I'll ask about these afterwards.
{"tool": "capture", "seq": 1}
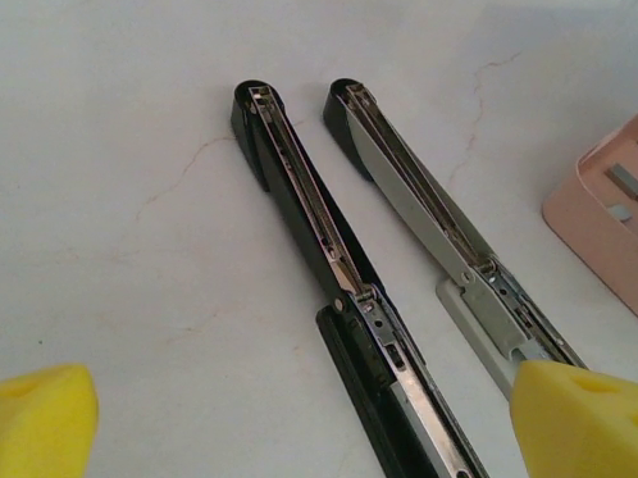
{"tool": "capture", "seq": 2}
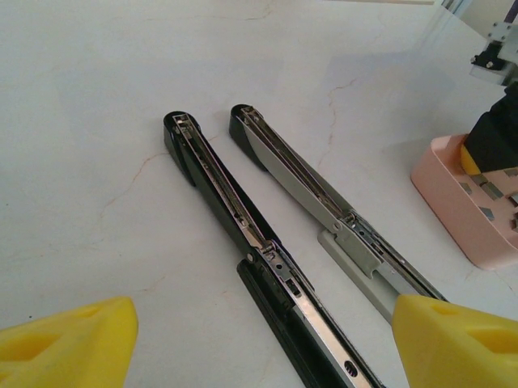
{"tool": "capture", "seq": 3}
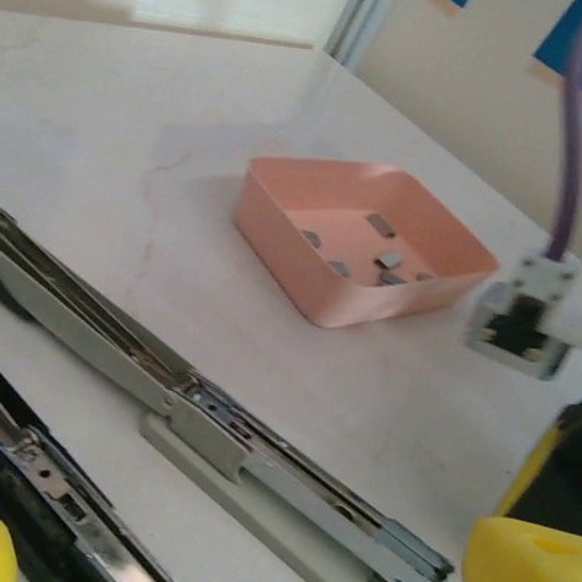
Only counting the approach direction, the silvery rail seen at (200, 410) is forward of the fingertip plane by 13.4 cm.
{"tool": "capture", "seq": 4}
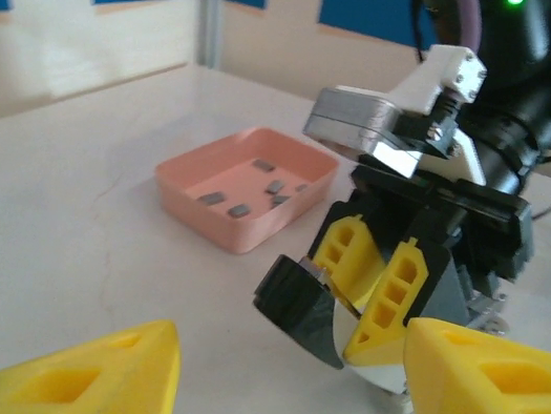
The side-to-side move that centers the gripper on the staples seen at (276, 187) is 1.4 cm to the left.
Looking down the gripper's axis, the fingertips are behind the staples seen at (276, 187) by 36.7 cm.
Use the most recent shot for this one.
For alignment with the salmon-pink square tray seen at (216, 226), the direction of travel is left.
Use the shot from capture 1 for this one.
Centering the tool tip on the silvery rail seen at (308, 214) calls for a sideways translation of 0.4 cm to the right.
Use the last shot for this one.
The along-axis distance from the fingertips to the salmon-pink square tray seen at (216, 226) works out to 25.2 cm.
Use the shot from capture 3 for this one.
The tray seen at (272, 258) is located 29.4 cm from the end effector's fingertips.
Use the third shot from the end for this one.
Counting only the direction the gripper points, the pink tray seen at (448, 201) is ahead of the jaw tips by 18.9 cm.
